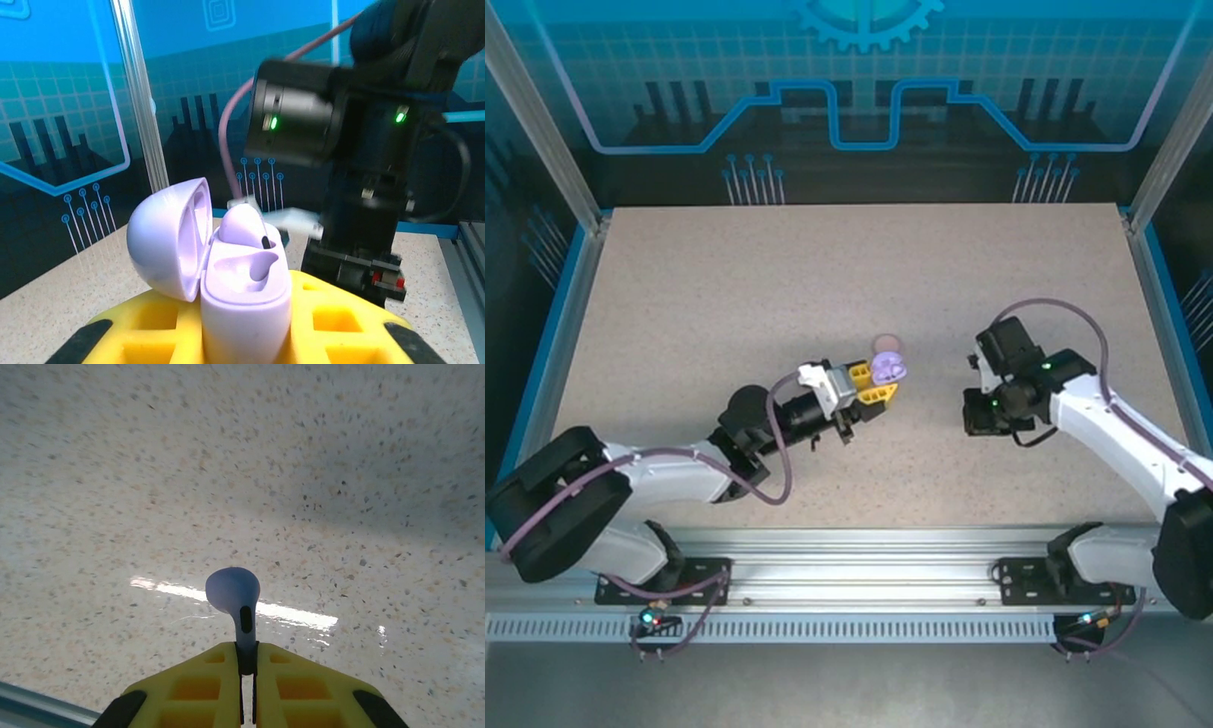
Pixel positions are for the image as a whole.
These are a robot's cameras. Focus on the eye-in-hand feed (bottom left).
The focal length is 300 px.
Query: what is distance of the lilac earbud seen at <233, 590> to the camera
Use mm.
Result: 93 mm
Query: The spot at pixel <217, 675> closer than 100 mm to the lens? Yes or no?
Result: yes
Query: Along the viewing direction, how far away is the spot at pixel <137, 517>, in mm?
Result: 187 mm
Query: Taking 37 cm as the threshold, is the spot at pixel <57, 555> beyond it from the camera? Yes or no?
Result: no
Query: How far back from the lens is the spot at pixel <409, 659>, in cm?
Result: 16.6 cm
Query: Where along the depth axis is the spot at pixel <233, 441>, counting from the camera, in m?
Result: 0.163 m
